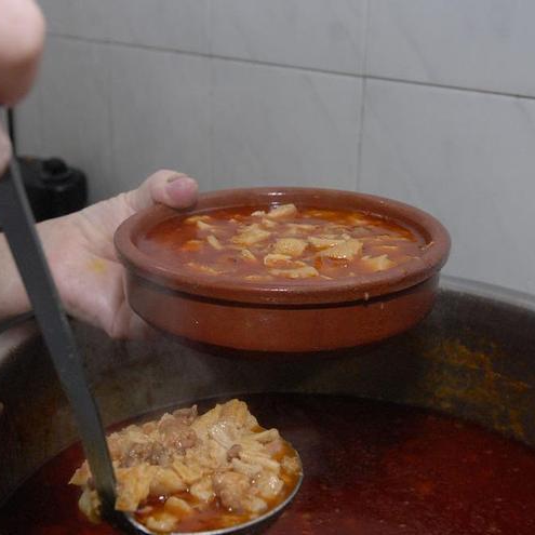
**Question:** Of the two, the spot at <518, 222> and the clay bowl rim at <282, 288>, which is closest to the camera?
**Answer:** The nearer one is the clay bowl rim at <282, 288>.

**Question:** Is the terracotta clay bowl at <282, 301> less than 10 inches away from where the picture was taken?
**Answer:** nope

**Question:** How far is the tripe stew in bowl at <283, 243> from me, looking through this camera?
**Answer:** That's 26.3 inches.

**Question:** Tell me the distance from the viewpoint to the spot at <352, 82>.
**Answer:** Estimated at 35.6 inches.

